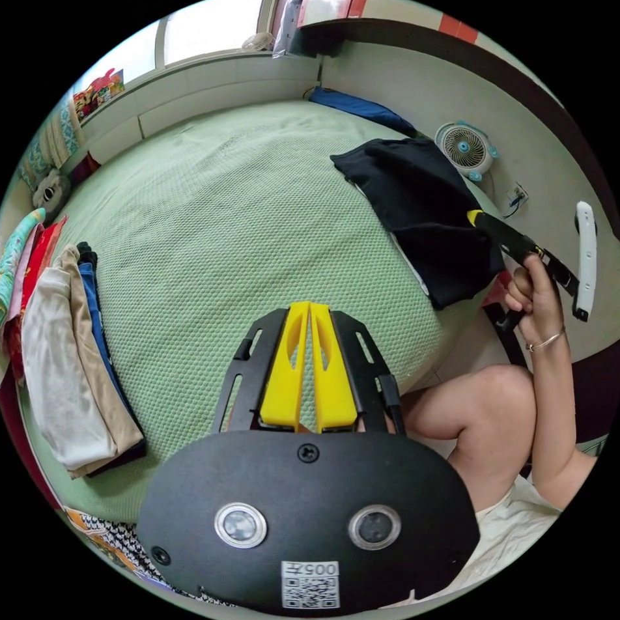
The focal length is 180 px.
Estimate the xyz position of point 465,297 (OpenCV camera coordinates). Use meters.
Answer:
(0.252, -0.022, 0.233)

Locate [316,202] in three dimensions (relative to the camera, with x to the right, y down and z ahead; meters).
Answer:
(0.011, -0.196, 0.302)

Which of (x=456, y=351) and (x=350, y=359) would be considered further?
(x=456, y=351)

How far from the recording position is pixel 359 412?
6.3cm

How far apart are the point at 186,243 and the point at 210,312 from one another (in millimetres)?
138

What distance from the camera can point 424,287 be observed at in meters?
0.256

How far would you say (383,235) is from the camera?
288 mm

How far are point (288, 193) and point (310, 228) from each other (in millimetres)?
99

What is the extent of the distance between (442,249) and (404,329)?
14.5 cm

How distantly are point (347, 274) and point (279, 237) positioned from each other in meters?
0.119

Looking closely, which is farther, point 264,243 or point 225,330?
point 264,243

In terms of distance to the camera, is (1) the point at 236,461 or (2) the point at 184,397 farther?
(2) the point at 184,397

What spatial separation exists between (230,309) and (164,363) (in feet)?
0.390

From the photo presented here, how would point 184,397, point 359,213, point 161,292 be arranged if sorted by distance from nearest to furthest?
point 184,397 < point 161,292 < point 359,213

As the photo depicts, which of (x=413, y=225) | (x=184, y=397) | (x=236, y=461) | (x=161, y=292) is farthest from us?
(x=413, y=225)

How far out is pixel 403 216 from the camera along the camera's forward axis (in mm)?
272

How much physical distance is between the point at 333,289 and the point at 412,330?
0.128m

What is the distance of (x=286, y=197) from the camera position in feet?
0.989

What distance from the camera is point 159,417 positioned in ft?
0.548

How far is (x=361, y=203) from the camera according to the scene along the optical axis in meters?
0.309

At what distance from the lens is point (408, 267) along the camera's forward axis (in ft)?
0.885

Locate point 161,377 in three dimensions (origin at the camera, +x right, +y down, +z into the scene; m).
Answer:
(-0.196, 0.087, 0.184)

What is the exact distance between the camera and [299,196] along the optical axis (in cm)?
30.5
